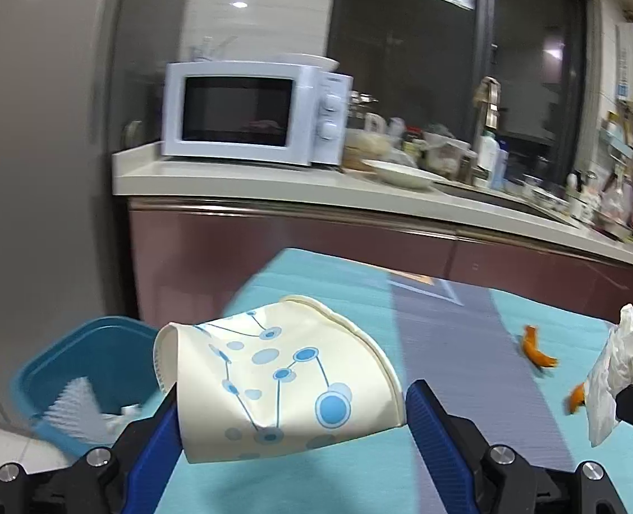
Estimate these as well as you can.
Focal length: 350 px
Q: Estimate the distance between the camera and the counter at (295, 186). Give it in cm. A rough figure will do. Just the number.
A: 69
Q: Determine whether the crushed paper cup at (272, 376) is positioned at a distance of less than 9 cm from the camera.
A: No
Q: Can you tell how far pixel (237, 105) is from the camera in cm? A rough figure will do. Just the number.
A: 77
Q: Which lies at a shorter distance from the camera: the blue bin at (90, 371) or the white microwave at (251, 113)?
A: blue bin
